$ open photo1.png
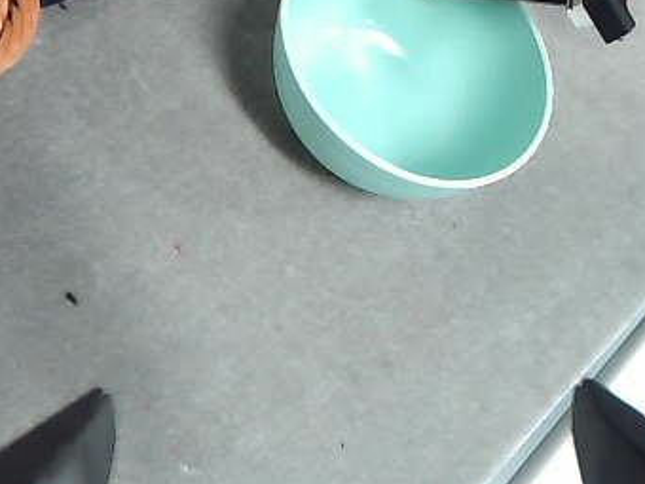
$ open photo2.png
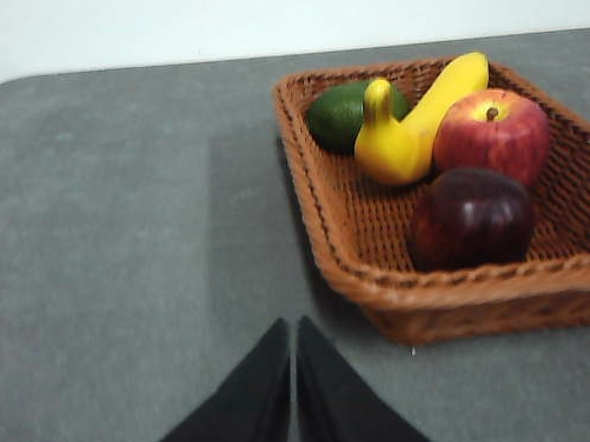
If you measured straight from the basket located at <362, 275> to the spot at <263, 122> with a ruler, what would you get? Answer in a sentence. Between the basket located at <362, 275> and the spot at <263, 122>, the distance is 32.6 cm.
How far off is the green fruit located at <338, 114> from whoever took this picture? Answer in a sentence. Looking through the camera, the green fruit located at <338, 114> is about 41.3 cm away.
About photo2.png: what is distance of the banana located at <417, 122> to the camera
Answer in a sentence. The banana located at <417, 122> has a depth from the camera of 37.1 cm.
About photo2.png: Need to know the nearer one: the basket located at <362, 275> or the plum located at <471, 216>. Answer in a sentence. Comparing the basket located at <362, 275> with the plum located at <471, 216>, the nearer to the camera is the basket.
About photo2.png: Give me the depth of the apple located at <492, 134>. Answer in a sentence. The estimated depth of the apple located at <492, 134> from the camera is 32.1 cm.
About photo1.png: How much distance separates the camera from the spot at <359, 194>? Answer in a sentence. The distance from the camera to the spot at <359, 194> is 37.1 cm.
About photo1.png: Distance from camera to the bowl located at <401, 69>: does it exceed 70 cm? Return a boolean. false
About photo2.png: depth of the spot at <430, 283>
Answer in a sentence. The spot at <430, 283> lies at roughly 22.3 cm from the camera.
